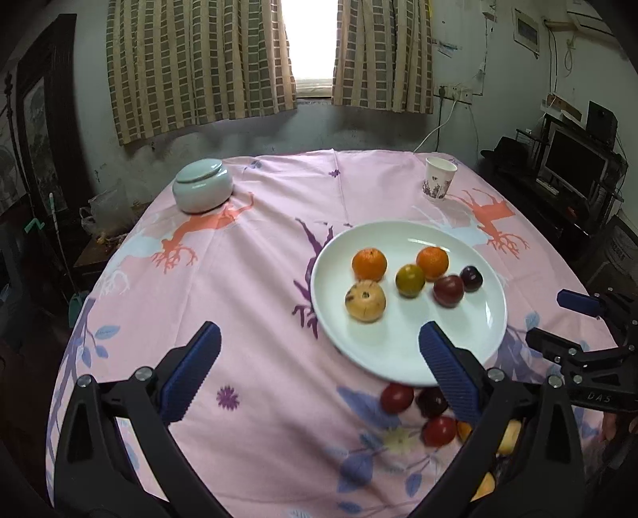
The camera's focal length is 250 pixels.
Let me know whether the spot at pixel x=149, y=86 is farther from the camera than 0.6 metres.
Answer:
yes
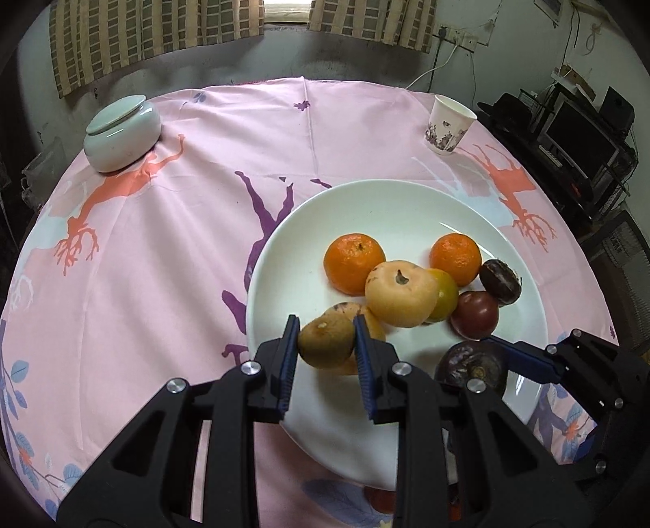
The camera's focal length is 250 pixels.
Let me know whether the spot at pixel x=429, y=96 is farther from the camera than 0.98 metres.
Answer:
no
